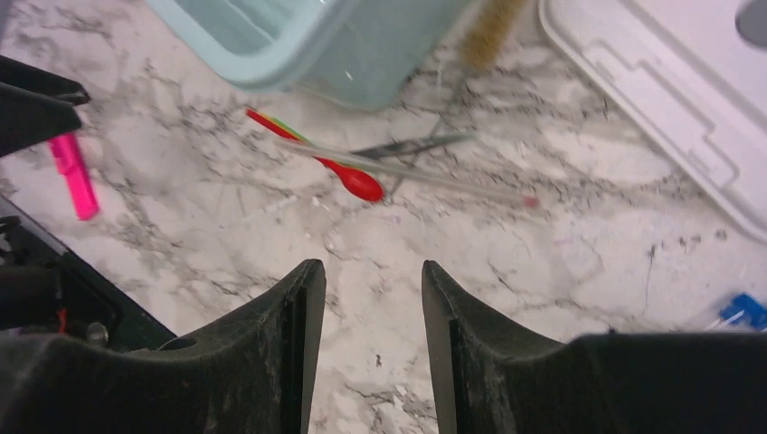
After a quarter turn to the left, which edge would the lid at pixel x=669, y=59 be closer to, the bottom or top?
top
If this photo were printed and then turned round through a half circle, which side would the lid at pixel x=669, y=59 be on, right or left?
left
